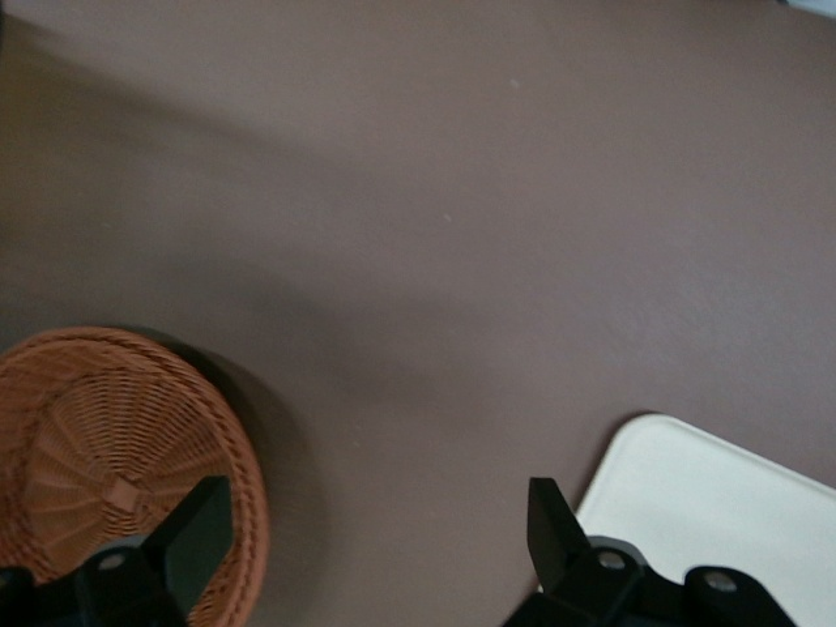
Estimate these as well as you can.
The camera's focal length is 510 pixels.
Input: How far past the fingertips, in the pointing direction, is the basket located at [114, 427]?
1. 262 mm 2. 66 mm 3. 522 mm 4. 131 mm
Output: 1. 262 mm
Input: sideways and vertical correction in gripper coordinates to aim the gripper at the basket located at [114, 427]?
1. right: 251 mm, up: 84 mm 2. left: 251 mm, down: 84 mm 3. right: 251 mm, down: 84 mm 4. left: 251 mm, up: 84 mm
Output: 2. left: 251 mm, down: 84 mm
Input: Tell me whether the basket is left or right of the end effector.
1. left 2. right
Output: 1. left
